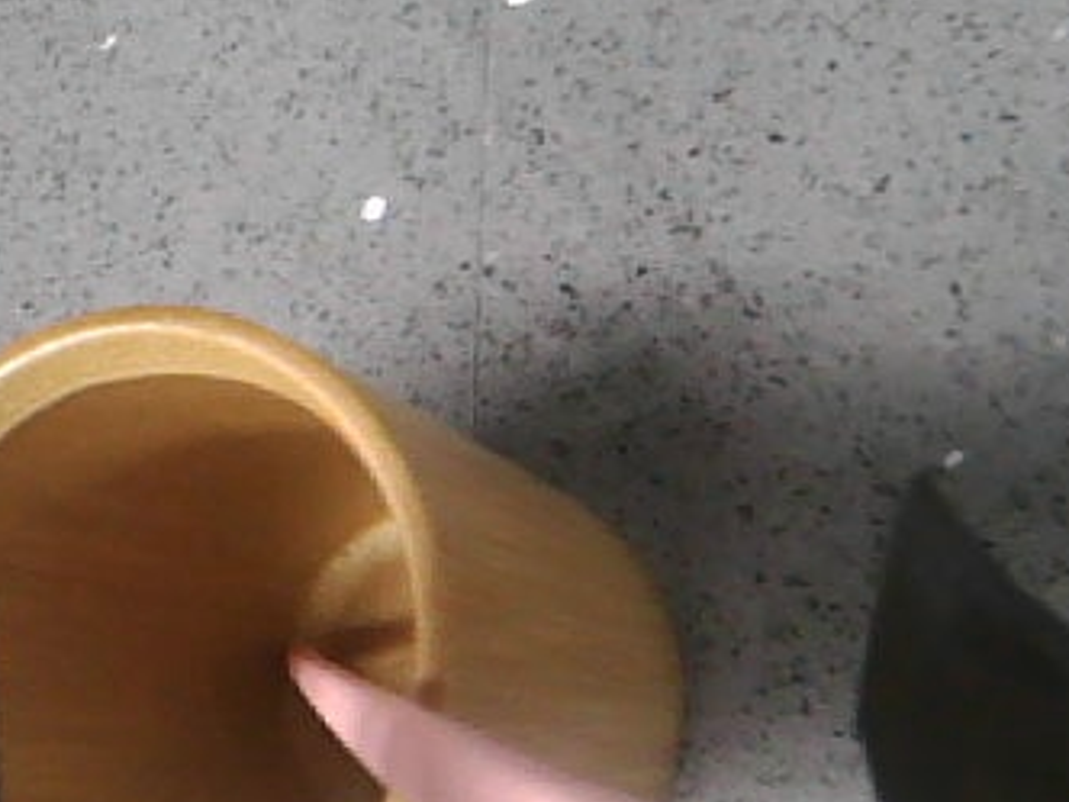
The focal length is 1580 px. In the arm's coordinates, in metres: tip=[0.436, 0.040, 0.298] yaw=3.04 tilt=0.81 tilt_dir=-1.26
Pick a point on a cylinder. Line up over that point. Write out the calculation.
Cylinder: pixel (526, 600)
Going straight down, the gripper lands at: (464, 680)
Error right in the image ≈ -0.020 m, after correcting for the viewing angle (in raw pixels, the point is right of the landing spot)
Error up in the image ≈ 0.016 m
Image right, in the arm's axes = (cos(yaw), sin(yaw)) = (cos(3.04), sin(3.04)) = (-0.995, 0.101)
Image up, in the arm's axes = (-sin(yaw), cos(yaw)) = (-0.101, -0.995)
Move = error right × image right + error up × image up = -0.020 × (-0.995, 0.101) + 0.016 × (-0.101, -0.995) = (0.018, -0.018) m
Target = tip + move = (0.436, 0.040) + (0.018, -0.018) = (0.454, 0.022) m
Distance to move = √(0.018² + (-0.018)²) = 0.025 m
Already lined up (within 0.02 m)? 0.025 ≥ 0.02, so no
